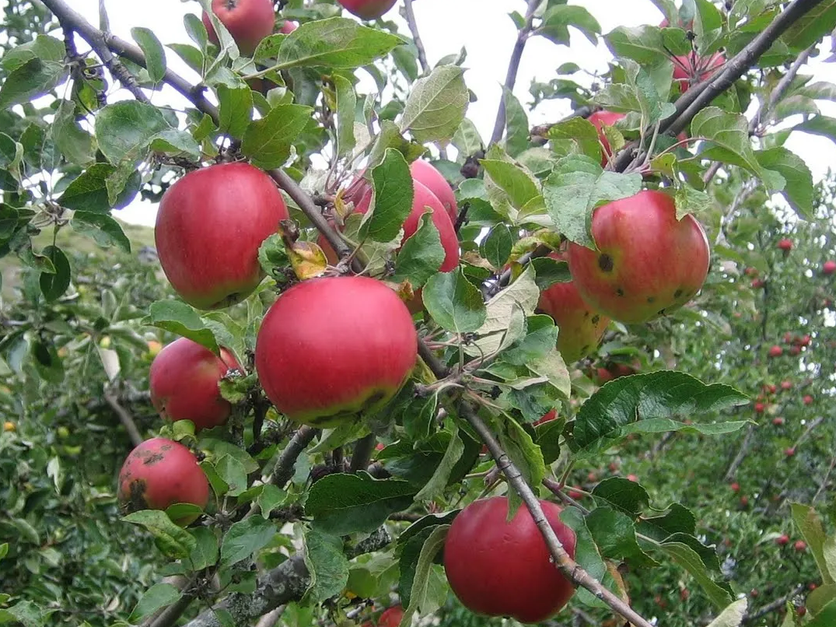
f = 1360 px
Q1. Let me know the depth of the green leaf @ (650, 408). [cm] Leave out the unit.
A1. 63

